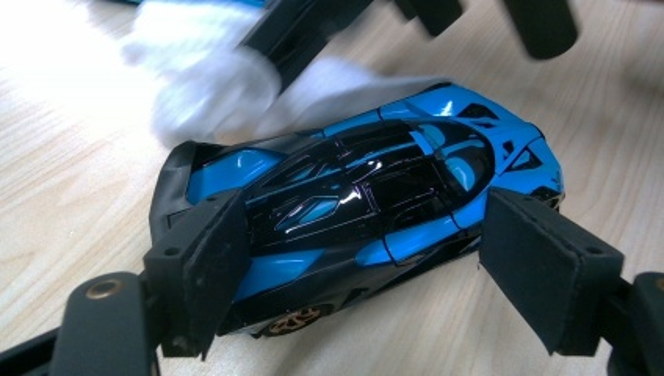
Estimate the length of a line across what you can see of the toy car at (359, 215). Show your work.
Real size ~ 5.4 cm
Opposite edges: (337, 122), (377, 291)
Size in pixels = sqrt((377 - 337)**2 + (291 - 122)**2) = 174 px
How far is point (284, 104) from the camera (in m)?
0.174
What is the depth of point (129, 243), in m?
0.131
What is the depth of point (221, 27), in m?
0.120
